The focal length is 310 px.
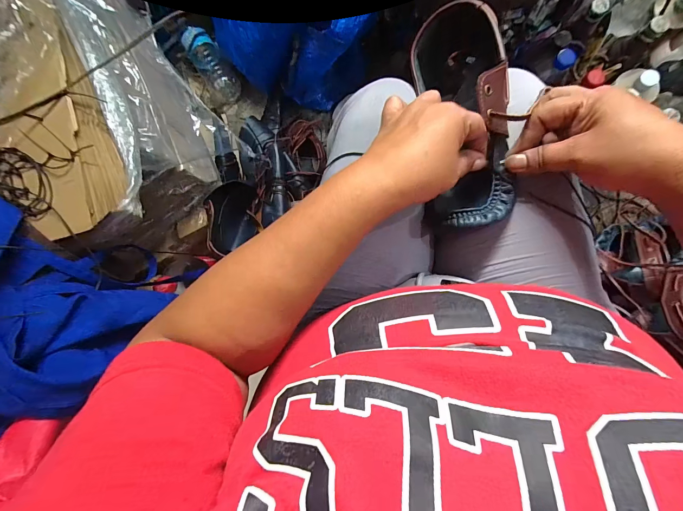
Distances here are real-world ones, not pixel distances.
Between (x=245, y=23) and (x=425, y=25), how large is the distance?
50.3 centimetres

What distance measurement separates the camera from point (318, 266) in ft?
0.748

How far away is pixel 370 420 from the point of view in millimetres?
132

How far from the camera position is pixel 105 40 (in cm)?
42.5

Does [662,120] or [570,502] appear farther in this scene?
[662,120]

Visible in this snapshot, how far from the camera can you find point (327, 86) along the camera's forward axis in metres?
0.762

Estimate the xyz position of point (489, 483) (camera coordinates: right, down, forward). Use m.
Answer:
(0.057, 0.088, 0.120)

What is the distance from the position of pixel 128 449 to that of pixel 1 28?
0.506 metres

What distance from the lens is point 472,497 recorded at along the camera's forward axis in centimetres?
11.6

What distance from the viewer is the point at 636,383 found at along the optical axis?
0.134 m

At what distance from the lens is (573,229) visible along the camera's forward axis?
29.1 centimetres

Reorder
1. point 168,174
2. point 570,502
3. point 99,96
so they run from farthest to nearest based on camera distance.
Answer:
point 168,174 > point 99,96 > point 570,502

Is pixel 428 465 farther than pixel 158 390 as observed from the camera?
No

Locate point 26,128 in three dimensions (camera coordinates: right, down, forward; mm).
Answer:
(-368, -148, 364)

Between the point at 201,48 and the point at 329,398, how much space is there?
0.955m

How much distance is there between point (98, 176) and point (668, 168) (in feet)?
1.731

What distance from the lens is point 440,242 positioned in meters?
0.364

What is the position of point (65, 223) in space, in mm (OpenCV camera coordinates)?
(-309, -36, 350)

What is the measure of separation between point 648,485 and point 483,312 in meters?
0.105

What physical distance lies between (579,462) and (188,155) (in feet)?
2.050

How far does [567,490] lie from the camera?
11.7 centimetres

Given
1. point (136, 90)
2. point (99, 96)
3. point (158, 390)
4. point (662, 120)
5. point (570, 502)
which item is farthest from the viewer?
point (136, 90)

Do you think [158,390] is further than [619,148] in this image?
No
